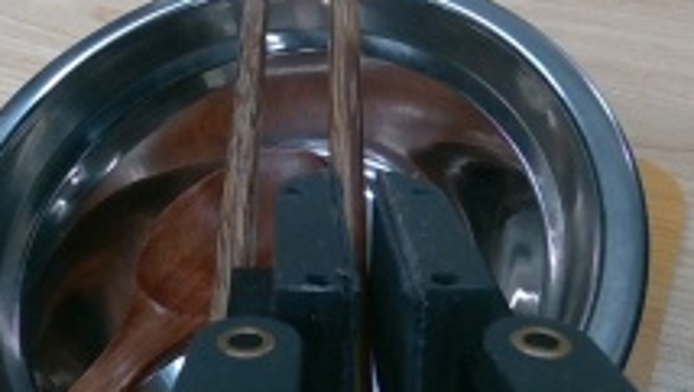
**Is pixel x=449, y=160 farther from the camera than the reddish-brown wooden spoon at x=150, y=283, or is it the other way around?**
pixel x=449, y=160

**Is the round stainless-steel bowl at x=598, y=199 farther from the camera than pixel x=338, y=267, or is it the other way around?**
round stainless-steel bowl at x=598, y=199

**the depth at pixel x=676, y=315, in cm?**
16.3

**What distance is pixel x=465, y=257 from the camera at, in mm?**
82

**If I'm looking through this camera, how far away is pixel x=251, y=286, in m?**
0.084

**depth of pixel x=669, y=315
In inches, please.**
6.4

